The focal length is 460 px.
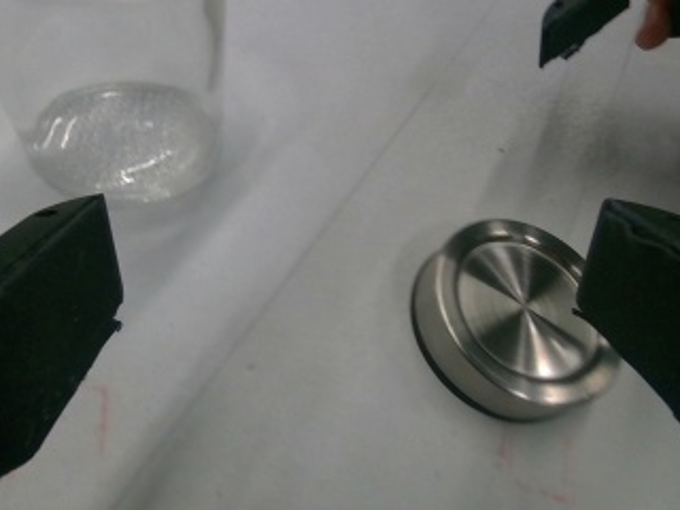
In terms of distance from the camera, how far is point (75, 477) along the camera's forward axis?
4.82 inches

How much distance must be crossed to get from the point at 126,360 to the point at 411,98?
182mm

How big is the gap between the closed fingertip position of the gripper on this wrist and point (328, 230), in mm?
77

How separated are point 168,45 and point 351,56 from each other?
13.2 cm

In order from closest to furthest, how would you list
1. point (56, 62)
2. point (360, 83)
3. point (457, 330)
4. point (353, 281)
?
point (56, 62)
point (457, 330)
point (353, 281)
point (360, 83)

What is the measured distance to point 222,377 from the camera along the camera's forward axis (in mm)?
146

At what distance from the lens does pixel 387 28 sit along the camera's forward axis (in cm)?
26.8

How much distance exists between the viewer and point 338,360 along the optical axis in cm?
15.8

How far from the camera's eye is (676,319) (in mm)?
69

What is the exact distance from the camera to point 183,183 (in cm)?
18.0

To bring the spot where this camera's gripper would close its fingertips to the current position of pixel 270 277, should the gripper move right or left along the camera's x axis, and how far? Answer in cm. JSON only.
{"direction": "left", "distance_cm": 2.6}

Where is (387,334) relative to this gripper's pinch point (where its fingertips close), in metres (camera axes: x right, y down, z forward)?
(0.017, 0.033, 0.060)

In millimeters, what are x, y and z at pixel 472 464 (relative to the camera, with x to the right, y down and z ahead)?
(43, 68, 150)

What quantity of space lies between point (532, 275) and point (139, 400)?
0.14 meters

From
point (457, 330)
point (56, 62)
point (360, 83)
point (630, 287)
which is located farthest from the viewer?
point (360, 83)

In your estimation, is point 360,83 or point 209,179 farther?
point 360,83

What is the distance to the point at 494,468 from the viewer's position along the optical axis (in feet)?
0.50

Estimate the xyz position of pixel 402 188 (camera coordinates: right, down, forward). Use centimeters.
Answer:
(2.8, -3.0, 20.6)

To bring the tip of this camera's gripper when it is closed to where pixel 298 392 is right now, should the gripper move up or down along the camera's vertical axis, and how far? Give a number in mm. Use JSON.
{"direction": "down", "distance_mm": 49}

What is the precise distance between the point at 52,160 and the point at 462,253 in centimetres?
14.9

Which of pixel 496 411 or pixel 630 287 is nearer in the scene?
pixel 630 287

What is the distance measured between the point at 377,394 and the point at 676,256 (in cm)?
10.5

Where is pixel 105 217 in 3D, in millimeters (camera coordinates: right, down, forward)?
(-42, -7, 80)

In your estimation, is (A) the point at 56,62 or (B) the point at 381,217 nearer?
(A) the point at 56,62

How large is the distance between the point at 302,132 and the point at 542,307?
123mm

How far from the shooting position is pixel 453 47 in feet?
0.90

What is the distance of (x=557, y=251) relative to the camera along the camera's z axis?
7.15 inches
